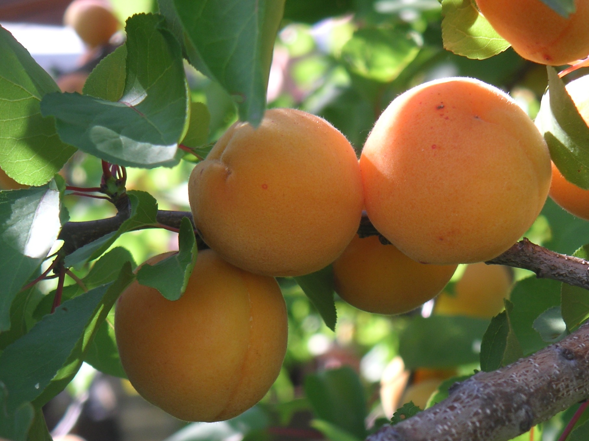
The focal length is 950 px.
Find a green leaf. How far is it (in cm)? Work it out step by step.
Location: (137, 105)
Opposite edges: (93, 155), (177, 42)
Apparent span = √((177 - 93)² + (155 - 42)²) = 141 px
True span ≈ 3.5 cm
Depth = focal length · true span / apparent span = 950 · 3.5 / 141 = 23.6 cm
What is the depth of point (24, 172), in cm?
28.2
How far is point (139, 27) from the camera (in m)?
0.25
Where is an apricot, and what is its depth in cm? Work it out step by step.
Location: (454, 172)
Opposite edges: (372, 221), (533, 124)
Apparent span = √((533 - 372)² + (221 - 124)²) = 188 px
True span ≈ 4.9 cm
Depth = focal length · true span / apparent span = 950 · 4.9 / 188 = 24.8 cm
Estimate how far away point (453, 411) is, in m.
0.21
